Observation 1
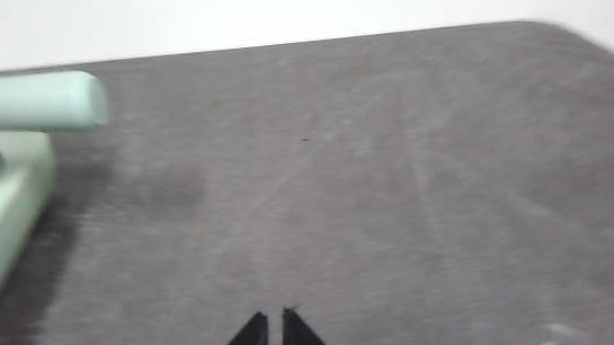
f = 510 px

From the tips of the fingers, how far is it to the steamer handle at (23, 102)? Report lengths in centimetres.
~20.4 cm
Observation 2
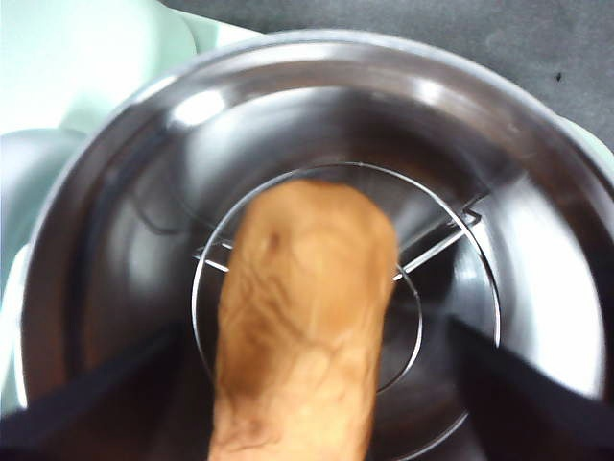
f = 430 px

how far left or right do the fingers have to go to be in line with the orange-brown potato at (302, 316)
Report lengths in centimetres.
0.4 cm to the left
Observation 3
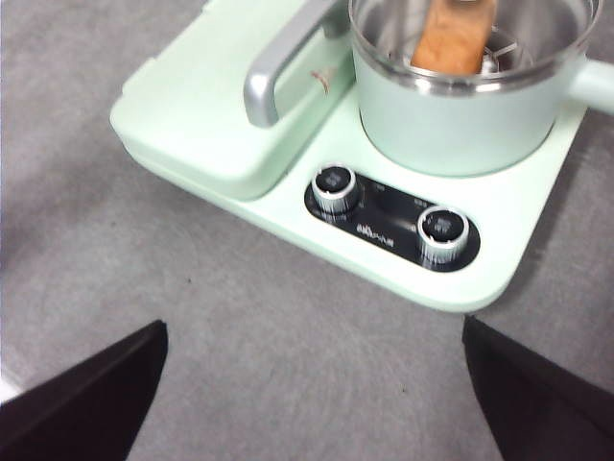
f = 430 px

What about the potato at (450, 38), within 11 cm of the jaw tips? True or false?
false
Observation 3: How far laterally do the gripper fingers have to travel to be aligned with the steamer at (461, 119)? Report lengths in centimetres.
9.2 cm to the right
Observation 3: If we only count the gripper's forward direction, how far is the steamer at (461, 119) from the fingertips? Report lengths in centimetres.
~17.6 cm
